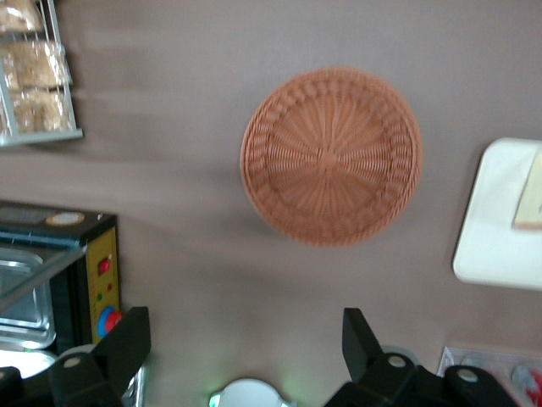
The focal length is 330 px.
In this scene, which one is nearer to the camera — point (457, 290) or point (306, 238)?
point (306, 238)

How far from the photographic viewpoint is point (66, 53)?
57.2 centimetres

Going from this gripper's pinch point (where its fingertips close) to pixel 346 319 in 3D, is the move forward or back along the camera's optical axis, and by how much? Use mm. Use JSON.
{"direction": "back", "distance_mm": 26}

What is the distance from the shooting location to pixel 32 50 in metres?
0.533

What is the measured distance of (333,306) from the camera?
0.678 m

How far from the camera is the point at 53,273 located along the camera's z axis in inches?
18.91

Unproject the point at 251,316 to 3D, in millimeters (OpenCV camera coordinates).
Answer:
(-47, 232, 699)

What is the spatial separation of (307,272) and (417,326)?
256mm

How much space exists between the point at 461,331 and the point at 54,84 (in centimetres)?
89.3

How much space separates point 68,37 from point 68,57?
0.103 ft

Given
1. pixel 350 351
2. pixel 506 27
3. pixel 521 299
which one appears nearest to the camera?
pixel 350 351

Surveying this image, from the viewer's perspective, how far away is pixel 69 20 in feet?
1.830

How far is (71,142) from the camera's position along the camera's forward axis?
2.031 ft

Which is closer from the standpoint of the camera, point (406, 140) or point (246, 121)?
point (406, 140)

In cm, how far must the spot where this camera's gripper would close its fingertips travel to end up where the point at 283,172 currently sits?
44.4

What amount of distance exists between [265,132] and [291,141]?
0.049 metres

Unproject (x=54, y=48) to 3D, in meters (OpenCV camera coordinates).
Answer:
(-0.358, -0.261, 0.535)

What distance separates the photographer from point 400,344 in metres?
0.692

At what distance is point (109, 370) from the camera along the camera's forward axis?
11.4 centimetres

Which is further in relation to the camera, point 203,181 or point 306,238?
point 203,181

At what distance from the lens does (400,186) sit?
0.553m

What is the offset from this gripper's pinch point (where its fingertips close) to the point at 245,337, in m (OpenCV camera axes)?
(-0.049, 0.229, 0.552)

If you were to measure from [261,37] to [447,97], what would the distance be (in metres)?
0.326

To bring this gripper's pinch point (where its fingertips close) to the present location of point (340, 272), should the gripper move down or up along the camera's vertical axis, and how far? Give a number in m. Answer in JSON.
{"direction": "down", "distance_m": 0.076}

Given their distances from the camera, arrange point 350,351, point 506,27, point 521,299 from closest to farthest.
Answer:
point 350,351 < point 506,27 < point 521,299

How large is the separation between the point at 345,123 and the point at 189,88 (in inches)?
10.99

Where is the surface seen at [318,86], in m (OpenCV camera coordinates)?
(0.071, -0.194, 0.521)
